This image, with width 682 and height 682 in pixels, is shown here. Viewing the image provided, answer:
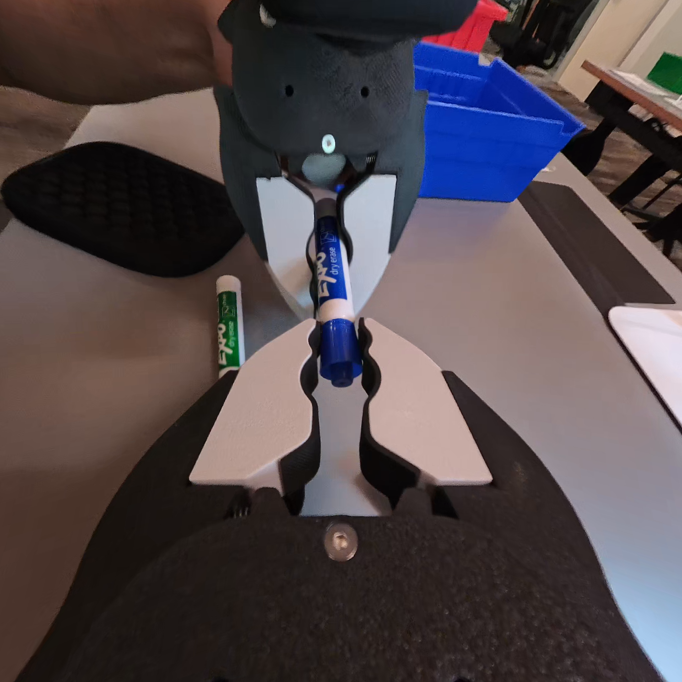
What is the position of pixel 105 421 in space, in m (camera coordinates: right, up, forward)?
(-0.140, -0.048, 0.170)

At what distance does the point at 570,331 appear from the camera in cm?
28.7

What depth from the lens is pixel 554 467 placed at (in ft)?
0.68

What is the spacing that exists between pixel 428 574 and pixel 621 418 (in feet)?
0.98

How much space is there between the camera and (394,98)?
120 mm

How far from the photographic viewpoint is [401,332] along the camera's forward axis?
247 millimetres

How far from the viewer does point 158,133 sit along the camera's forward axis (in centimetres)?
33.7

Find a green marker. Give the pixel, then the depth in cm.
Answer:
(228, 324), 19.9 cm

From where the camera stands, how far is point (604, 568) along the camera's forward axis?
0.18 m

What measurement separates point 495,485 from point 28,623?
0.20m

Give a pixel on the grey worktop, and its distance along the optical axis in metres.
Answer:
(498, 332), 0.269 metres

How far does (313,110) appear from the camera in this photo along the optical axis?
0.12 metres

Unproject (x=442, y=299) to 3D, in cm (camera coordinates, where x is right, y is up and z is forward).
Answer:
(9.8, 4.0, 27.7)

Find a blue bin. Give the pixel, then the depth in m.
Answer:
(487, 147), 0.321 m

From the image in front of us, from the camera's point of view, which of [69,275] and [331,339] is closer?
[331,339]

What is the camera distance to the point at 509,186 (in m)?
0.38

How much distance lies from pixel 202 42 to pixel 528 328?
1.090 feet

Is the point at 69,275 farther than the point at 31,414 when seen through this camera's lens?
Yes

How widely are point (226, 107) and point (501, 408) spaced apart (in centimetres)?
25.2
